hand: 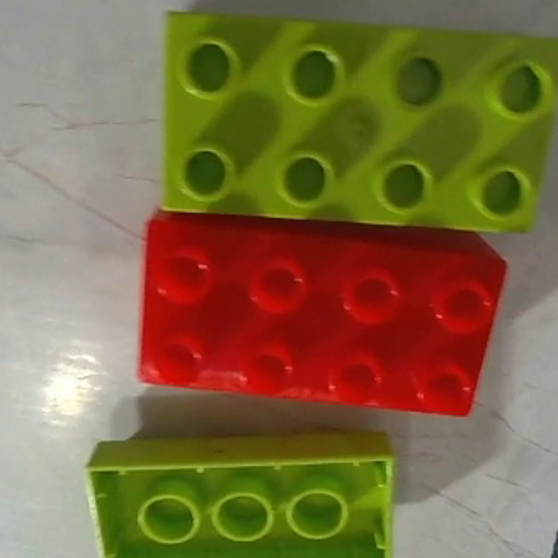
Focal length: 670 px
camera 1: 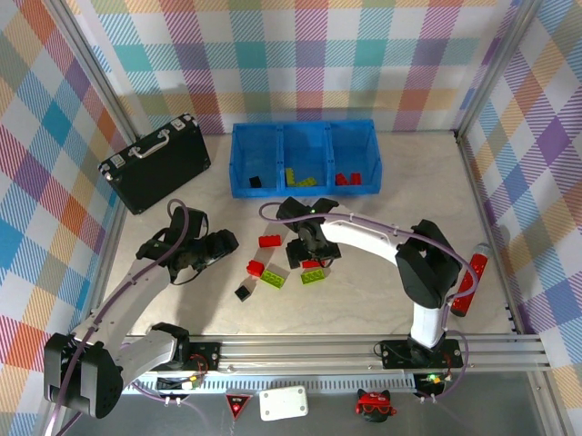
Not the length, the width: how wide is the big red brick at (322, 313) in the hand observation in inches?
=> roughly 1.3 inches
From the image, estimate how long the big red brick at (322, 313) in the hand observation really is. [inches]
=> roughly 2.4 inches
